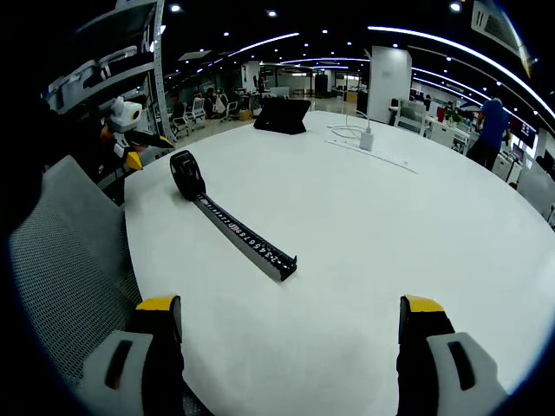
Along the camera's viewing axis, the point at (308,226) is 0.257 metres out.
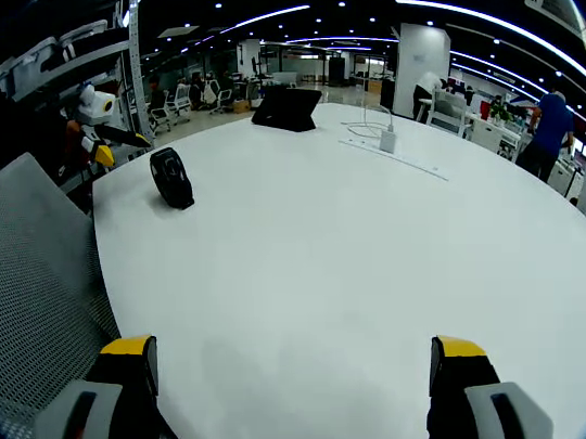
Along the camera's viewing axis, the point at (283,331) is 0.182 metres out.
